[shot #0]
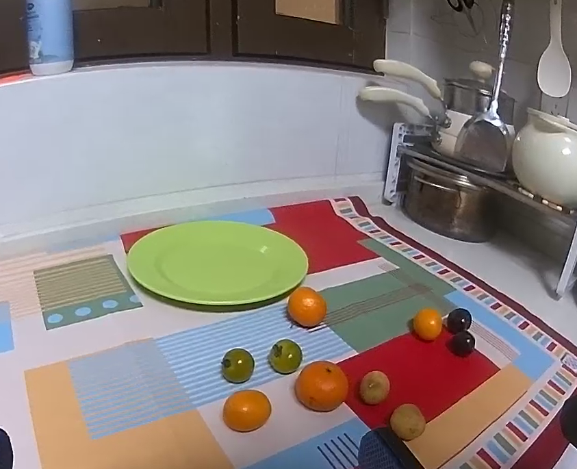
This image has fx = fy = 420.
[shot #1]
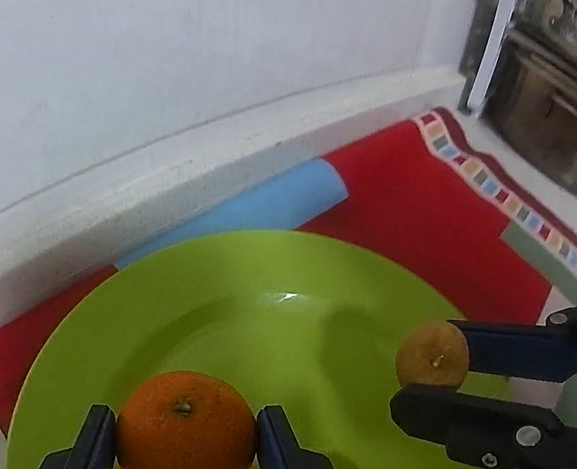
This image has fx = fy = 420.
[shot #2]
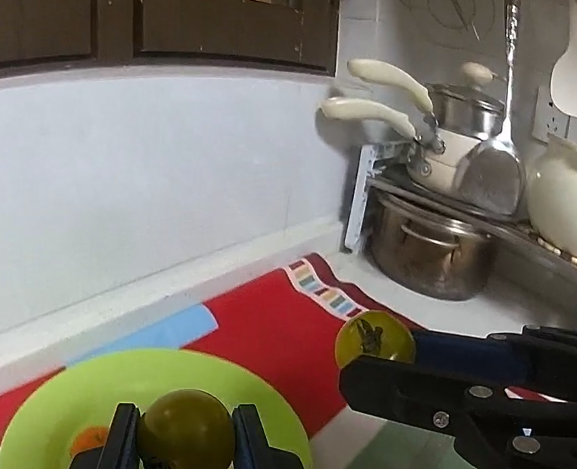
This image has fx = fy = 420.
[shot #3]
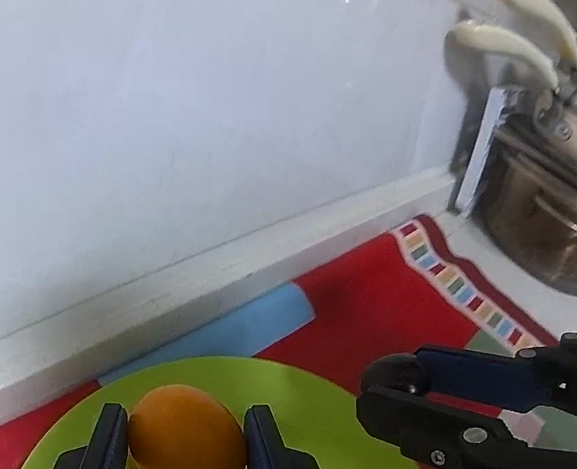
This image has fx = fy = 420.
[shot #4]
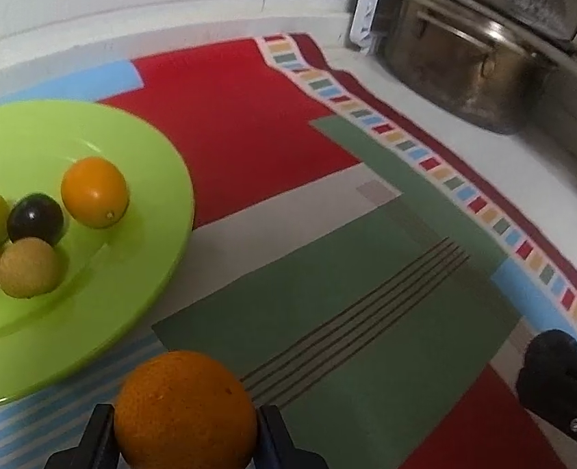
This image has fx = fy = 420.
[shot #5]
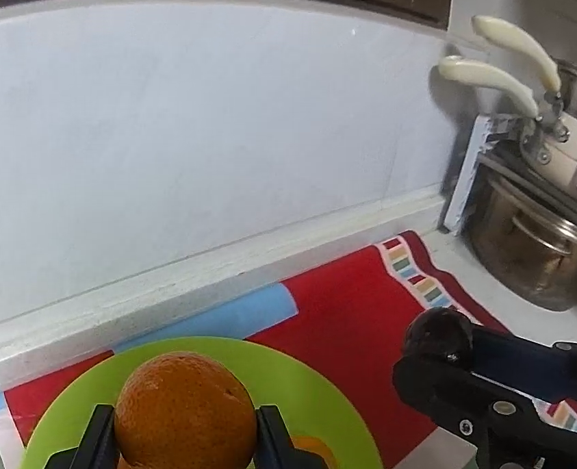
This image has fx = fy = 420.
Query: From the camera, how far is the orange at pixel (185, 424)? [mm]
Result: approximately 86 millimeters
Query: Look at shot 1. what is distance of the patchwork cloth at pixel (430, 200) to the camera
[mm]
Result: approximately 295 millimeters
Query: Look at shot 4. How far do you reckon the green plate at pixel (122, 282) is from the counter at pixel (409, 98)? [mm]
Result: approximately 357 millimeters
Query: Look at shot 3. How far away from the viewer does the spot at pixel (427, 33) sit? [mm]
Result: approximately 315 millimeters
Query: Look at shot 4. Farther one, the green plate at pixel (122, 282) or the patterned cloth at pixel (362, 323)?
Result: the patterned cloth
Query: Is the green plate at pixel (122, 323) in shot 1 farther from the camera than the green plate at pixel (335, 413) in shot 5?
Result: no
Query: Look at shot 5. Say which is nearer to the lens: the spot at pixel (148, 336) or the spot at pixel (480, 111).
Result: the spot at pixel (148, 336)
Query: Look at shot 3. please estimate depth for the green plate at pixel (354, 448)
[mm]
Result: approximately 207 millimeters
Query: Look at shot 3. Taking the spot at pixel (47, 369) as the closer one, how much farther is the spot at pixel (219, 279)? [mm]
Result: approximately 73 millimeters
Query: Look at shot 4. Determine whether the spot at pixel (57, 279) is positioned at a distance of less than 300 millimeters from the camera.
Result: yes
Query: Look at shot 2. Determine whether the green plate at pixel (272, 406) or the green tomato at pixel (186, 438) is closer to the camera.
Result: the green tomato
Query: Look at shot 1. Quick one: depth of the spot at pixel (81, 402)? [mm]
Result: approximately 136 millimeters
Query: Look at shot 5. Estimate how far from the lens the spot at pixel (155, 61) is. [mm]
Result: approximately 216 millimeters
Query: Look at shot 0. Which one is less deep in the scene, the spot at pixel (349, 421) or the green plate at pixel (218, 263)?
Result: the spot at pixel (349, 421)
